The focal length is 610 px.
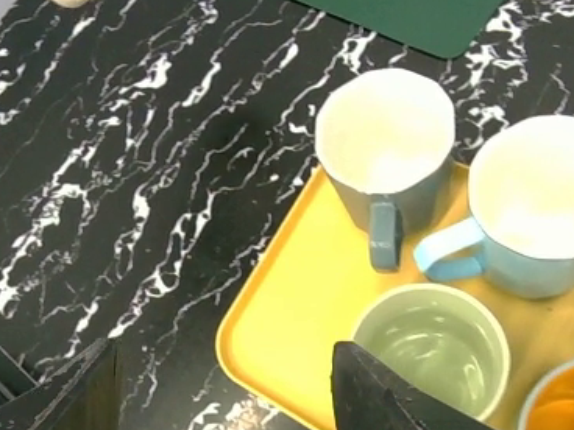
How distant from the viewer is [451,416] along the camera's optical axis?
95mm

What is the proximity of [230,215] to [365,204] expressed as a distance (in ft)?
0.53

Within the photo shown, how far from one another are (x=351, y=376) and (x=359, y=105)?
0.28 meters

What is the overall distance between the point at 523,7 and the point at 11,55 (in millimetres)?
506

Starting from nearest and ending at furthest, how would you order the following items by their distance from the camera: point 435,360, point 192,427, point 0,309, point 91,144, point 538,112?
1. point 435,360
2. point 192,427
3. point 538,112
4. point 0,309
5. point 91,144

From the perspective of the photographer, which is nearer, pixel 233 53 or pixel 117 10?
pixel 233 53

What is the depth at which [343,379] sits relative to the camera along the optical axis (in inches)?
5.15

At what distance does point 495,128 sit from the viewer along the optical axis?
48.4 centimetres

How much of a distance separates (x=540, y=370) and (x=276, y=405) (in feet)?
0.57

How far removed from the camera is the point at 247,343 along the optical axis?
17.84 inches

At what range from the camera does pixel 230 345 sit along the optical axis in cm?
45.4

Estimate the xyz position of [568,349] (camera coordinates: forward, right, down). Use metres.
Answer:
(0.402, 0.181, 0.087)

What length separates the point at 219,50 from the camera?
23.03 inches

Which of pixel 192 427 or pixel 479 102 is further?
pixel 479 102

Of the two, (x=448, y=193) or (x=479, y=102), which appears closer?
(x=448, y=193)

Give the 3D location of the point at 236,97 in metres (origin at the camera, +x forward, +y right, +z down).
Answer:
(0.557, -0.046, -0.104)

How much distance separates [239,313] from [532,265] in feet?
0.70

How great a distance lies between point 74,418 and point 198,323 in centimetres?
38.0

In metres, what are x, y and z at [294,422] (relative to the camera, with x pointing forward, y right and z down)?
(0.425, 0.005, 0.148)

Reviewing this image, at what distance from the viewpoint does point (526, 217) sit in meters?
0.33

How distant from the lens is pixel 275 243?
0.47 metres

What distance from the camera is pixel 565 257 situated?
1.047ft

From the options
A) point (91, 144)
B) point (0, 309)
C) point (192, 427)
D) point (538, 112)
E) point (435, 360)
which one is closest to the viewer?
point (435, 360)
